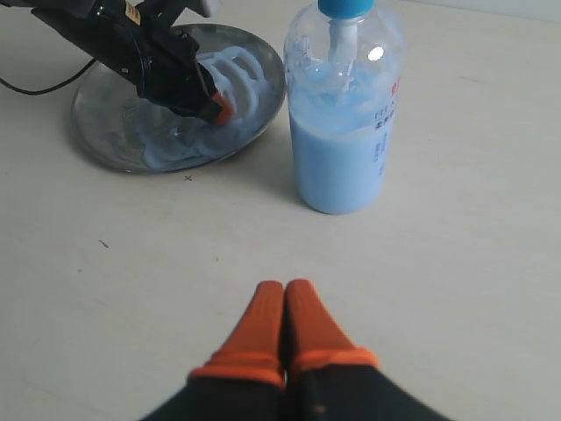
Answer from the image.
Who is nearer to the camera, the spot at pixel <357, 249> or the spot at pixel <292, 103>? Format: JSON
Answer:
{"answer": "spot at pixel <292, 103>"}
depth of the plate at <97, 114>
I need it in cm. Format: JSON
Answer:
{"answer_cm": 52.7}
